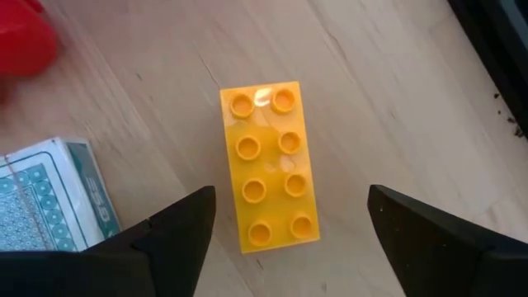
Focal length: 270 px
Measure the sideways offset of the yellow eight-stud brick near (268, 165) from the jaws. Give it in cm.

left 0.9 centimetres

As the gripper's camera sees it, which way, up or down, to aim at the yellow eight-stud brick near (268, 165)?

up

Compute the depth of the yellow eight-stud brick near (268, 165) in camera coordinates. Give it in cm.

10.3 centimetres

